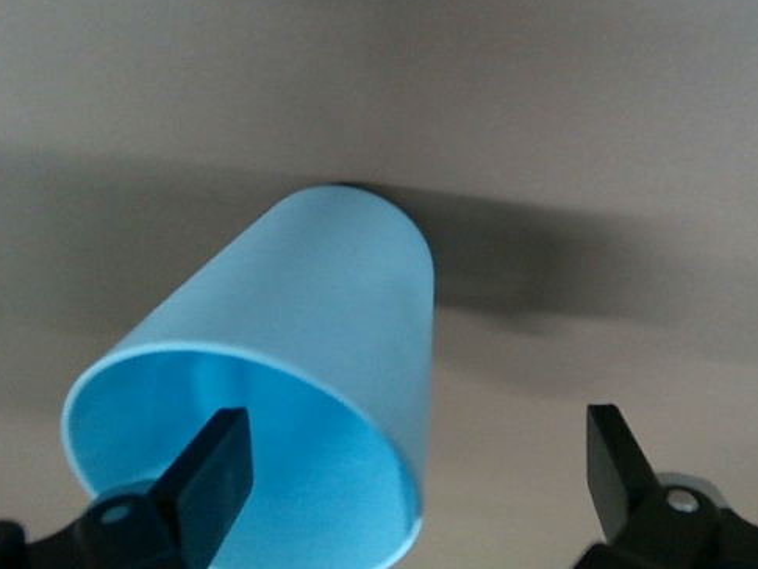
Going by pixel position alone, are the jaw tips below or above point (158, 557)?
In the photo, the jaw tips are above point (158, 557).
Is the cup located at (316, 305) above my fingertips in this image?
Yes.
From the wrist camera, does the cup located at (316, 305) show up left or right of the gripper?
Relative to the gripper, the cup located at (316, 305) is on the left.
